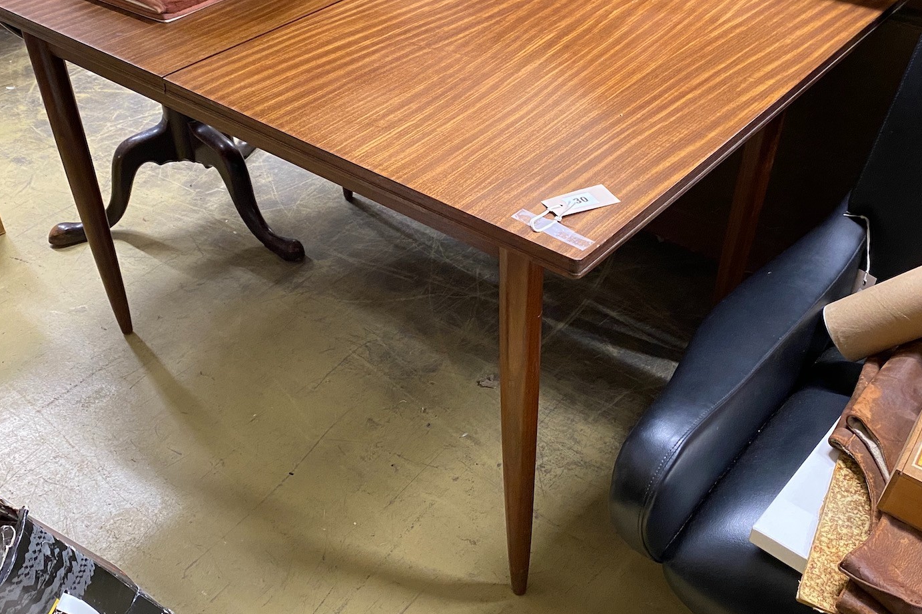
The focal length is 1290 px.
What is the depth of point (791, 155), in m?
2.374
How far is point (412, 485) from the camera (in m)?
2.299
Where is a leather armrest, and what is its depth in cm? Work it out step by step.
Location: (729, 383)
Opposite edges: (621, 535), (848, 217)
Span in pixels = sqrt((848 - 621)^2 + (535 - 217)^2) = 391 px
Actual span: about 51.4 cm
Depth = focal length * actual span / span in pixels = 1290 * 51.4 / 391 = 169.6 cm
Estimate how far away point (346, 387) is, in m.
2.511
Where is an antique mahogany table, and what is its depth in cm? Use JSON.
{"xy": [483, 105], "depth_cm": 175.9}
